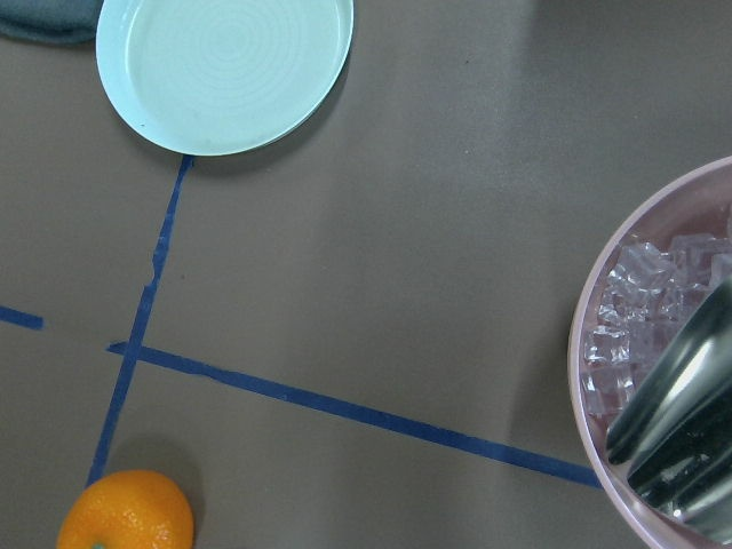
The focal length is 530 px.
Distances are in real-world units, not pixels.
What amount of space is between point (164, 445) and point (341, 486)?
0.12 m

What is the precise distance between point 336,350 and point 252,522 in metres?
0.12

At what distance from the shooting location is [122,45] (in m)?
0.39

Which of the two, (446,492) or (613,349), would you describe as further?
(446,492)

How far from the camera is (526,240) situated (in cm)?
33.6

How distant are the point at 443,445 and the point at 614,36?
286 millimetres

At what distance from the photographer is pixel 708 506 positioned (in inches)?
9.57

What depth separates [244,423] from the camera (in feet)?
1.13

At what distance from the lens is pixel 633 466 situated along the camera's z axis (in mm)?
256

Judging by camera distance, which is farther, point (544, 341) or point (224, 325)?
point (224, 325)

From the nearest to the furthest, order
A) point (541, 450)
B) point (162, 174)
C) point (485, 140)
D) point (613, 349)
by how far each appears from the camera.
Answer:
point (613, 349) → point (541, 450) → point (485, 140) → point (162, 174)

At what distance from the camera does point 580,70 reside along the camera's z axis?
0.34 m

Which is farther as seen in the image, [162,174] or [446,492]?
[162,174]

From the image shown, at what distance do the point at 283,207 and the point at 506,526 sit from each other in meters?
0.24

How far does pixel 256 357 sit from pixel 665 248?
25.3cm

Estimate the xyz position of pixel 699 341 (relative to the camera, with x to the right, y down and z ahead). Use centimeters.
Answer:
(14.9, 3.1, 23.6)

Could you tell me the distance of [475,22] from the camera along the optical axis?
359 mm

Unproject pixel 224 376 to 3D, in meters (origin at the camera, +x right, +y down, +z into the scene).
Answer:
(-0.095, 0.069, 0.352)

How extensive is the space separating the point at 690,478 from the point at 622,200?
0.16m

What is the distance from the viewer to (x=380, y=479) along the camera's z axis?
0.33 meters

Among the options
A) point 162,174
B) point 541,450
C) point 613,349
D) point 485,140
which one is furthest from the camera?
point 162,174

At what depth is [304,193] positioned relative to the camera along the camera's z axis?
361 millimetres

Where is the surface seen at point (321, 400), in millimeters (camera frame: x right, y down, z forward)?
(-29, 83, 340)
